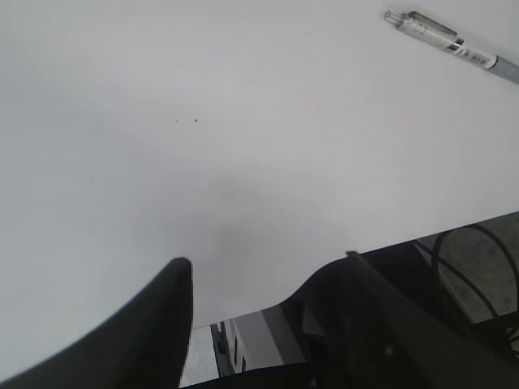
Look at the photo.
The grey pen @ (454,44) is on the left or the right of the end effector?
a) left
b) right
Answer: b
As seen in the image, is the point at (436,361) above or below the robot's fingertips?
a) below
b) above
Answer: a
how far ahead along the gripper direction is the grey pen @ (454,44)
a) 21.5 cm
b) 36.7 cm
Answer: a
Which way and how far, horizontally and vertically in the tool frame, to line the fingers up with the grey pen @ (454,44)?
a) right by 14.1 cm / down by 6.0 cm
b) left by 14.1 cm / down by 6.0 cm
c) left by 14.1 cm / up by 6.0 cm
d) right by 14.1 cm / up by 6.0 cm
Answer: d
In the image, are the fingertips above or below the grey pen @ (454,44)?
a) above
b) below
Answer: b
